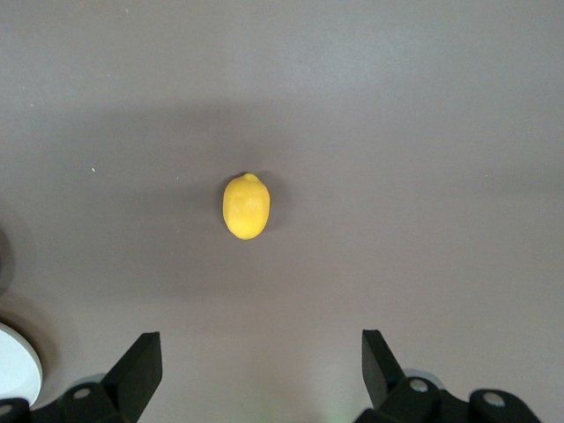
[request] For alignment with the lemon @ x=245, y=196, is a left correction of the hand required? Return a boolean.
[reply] true
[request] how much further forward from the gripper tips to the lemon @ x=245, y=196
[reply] 28.9 cm
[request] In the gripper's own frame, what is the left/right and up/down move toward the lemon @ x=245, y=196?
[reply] 3.7 cm to the left; 4.9 cm up
